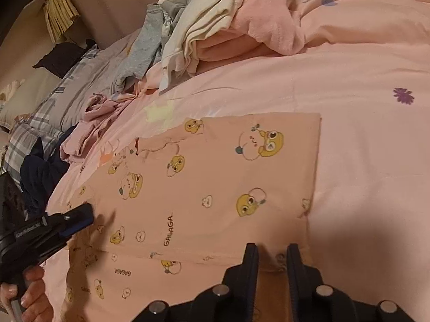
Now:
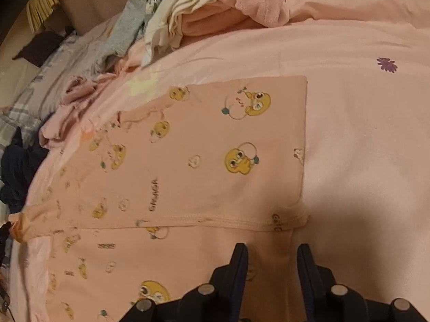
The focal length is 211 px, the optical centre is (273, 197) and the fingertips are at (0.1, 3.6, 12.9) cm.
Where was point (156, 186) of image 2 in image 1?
[171, 222]
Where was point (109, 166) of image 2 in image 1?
[127, 194]
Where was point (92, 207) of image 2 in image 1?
[110, 232]
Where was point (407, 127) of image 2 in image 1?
[422, 169]
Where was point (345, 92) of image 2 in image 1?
[360, 131]
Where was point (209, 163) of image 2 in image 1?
[221, 205]
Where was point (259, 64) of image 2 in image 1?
[274, 97]
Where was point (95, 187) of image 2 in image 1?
[113, 212]
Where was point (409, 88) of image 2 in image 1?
[426, 122]
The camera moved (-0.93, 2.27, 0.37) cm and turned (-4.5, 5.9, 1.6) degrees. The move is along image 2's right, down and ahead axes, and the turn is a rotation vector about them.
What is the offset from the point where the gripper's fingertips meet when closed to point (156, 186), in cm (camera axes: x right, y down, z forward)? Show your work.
Match in image 1: (171, 222)
Lens distortion: too large to triangulate
Depth: about 16.8 cm
Right of the camera: about -10.6 cm
Down from the camera: about -1.0 cm
From the fingertips = (right, down, depth) - fingertips = (-10.6, -1.0, 16.8) - (0.1, 3.6, 12.9) = (-10.7, -4.6, 3.9) cm
Between the fingers? no
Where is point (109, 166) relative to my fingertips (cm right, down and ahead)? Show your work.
Match in image 1: (127, 194)
Lens distortion: too large to triangulate
Depth: about 19.9 cm
Right of the camera: about -20.3 cm
Down from the camera: about -3.8 cm
From the fingertips = (right, down, depth) - fingertips = (-20.3, -3.8, 19.9) - (0.1, 3.6, 12.9) = (-20.4, -7.4, 7.0) cm
Between the fingers? no
